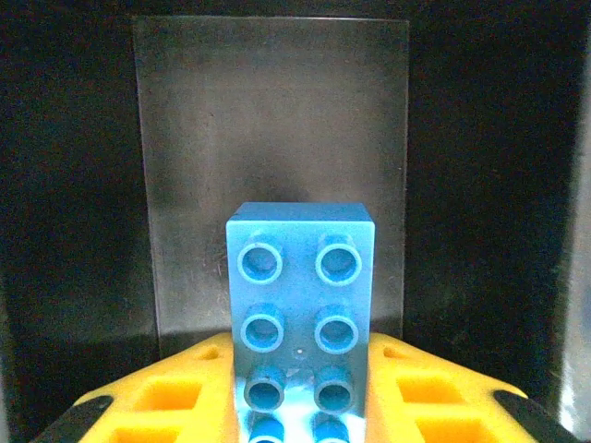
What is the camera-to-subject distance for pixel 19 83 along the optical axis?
75 millimetres

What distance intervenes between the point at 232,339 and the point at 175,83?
0.295 ft

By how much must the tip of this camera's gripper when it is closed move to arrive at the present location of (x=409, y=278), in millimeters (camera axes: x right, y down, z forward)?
(40, -14, 38)

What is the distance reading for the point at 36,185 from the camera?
79mm

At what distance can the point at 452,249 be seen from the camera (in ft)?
0.350

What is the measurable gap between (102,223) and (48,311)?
0.096ft

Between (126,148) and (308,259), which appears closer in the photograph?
(308,259)

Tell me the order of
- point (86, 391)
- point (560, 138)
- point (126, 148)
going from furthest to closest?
point (126, 148)
point (86, 391)
point (560, 138)

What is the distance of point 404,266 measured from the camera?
0.134 m

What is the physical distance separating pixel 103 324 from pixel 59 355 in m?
0.018

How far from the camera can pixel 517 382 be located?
0.271 feet

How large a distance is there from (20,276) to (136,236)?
0.157 feet

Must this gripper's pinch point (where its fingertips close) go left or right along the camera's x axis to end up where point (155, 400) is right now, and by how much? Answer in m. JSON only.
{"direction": "left", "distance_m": 0.029}

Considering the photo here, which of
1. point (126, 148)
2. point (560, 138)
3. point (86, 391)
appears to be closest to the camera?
point (560, 138)

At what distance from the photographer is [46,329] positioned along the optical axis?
0.081m

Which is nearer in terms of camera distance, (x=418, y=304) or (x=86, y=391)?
(x=86, y=391)

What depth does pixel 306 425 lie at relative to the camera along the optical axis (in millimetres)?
86

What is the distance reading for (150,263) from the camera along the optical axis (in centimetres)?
13.2

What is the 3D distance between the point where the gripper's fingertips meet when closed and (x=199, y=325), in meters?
0.059

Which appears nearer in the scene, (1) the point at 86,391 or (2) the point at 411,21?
(1) the point at 86,391

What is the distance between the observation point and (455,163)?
4.08 inches

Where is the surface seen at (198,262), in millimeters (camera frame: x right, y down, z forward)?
(-37, 16, 136)

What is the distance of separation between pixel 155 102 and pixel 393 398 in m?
0.116

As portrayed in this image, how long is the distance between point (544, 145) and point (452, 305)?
0.173 ft

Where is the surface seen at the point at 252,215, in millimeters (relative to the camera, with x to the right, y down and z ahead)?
(-10, -1, 83)

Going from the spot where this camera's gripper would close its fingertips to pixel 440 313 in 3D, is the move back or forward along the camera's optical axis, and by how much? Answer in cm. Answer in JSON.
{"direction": "forward", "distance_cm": 2.0}

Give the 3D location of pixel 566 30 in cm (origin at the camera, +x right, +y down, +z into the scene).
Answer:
(5.2, -3.7, 7.0)
